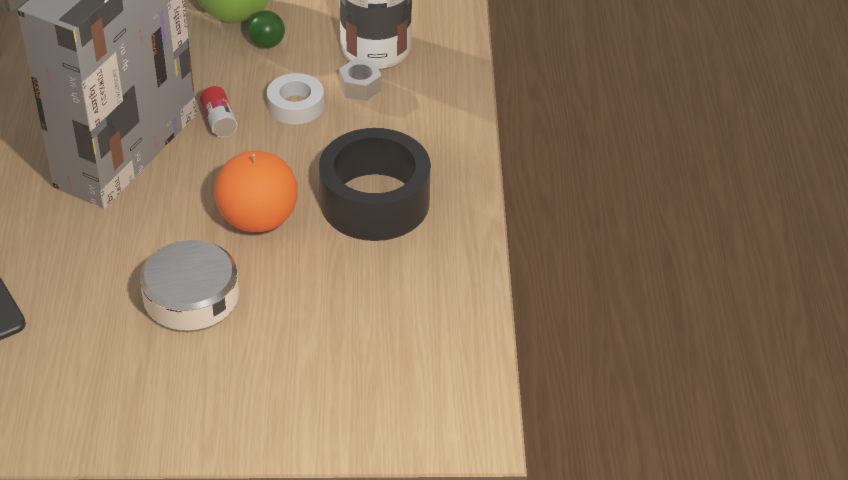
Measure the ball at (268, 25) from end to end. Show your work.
Actual size ≈ 3.8 cm
Edges: (252, 42), (278, 16)
Size in pixels = √((278 - 252)² + (42 - 16)²) = 37 px
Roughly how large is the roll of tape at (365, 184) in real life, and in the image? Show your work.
Actual size ≈ 10.1 cm
Edges: (319, 184), (429, 184)
Size in pixels = 429 - 319 = 110 px
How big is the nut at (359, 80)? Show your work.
Actual size ≈ 4.3 cm
Edges: (339, 80), (381, 80)
Size in pixels = 381 - 339 = 42 px
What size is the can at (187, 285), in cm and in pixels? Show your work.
Actual size ≈ 8.3 cm
Edges: (142, 292), (237, 278)
Size in pixels = √((237 - 142)² + (292 - 278)²) = 96 px
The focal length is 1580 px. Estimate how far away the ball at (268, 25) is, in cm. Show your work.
Distance from the camera = focal length × actual size / size in pixels = 1580 × 3.8 / 37 = 162.3 cm
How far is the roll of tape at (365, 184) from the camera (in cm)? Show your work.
Distance from the camera = focal length × actual size / size in pixels = 1580 × 10.1 / 110 = 145.1 cm
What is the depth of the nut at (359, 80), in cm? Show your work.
Distance from the camera = focal length × actual size / size in pixels = 1580 × 4.3 / 42 = 161.8 cm
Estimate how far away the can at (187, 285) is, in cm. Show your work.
Distance from the camera = focal length × actual size / size in pixels = 1580 × 8.3 / 96 = 136.6 cm
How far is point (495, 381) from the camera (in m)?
1.355
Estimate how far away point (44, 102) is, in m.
1.428
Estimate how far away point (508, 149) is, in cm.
254.9
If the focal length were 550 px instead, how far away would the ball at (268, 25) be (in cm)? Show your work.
Distance from the camera = focal length × actual size / size in pixels = 550 × 3.8 / 37 = 56.5 cm
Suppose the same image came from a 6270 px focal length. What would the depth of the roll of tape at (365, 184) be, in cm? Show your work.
Distance from the camera = focal length × actual size / size in pixels = 6270 × 10.1 / 110 = 575.7 cm
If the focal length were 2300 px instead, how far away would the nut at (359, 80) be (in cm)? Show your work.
Distance from the camera = focal length × actual size / size in pixels = 2300 × 4.3 / 42 = 235.5 cm
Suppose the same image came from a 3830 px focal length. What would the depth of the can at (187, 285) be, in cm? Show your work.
Distance from the camera = focal length × actual size / size in pixels = 3830 × 8.3 / 96 = 331.1 cm
